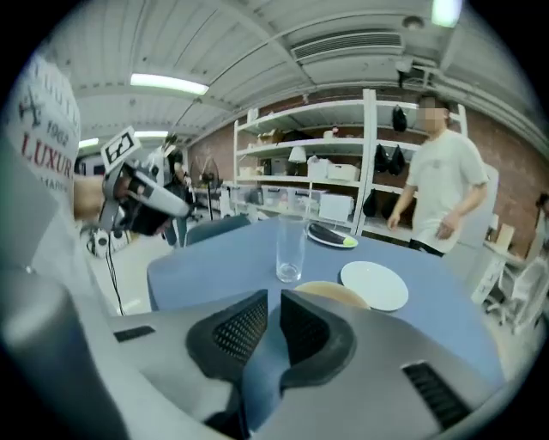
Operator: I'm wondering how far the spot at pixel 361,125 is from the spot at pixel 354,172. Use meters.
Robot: roughly 0.89 m
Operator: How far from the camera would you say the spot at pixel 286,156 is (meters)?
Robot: 2.00 m from the camera.
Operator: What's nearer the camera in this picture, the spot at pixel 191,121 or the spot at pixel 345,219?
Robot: The spot at pixel 345,219 is nearer.
